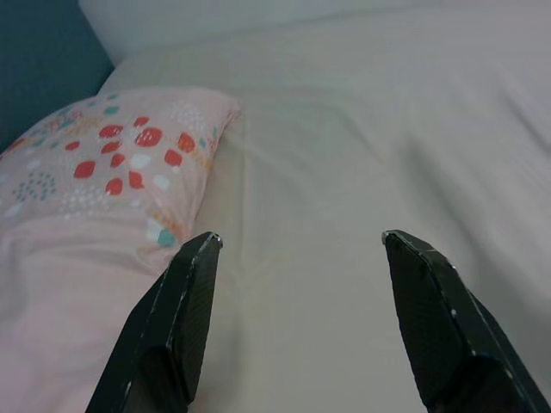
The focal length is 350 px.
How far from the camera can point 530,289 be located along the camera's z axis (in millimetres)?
367

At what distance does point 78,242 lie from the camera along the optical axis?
14.86 inches

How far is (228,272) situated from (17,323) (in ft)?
0.72

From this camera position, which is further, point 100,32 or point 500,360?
point 100,32

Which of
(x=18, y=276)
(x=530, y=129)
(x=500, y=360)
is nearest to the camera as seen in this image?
(x=500, y=360)

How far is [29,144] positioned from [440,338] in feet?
2.00

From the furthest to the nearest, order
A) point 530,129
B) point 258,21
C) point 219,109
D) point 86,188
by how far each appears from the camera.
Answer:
1. point 258,21
2. point 219,109
3. point 530,129
4. point 86,188

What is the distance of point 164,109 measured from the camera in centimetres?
54.5

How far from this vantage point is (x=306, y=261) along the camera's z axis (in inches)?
17.48

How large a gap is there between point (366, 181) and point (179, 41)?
2.146ft

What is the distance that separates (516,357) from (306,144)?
1.729 ft

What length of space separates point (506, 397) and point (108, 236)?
396 mm

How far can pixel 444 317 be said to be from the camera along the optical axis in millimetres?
73

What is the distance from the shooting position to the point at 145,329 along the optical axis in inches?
2.71

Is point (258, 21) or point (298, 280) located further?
point (258, 21)

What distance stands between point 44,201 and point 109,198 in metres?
0.08

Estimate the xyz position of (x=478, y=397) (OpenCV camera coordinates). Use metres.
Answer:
(0.038, 0.036, 0.068)

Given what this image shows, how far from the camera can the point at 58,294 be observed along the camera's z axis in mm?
341

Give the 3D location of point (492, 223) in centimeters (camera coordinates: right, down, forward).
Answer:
(25.1, 1.9, 42.1)

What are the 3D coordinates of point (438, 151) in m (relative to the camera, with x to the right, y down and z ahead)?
(0.226, -0.080, 0.507)

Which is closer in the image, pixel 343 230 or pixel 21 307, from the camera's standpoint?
pixel 21 307

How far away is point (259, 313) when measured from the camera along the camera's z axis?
0.41 m

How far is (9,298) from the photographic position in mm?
338
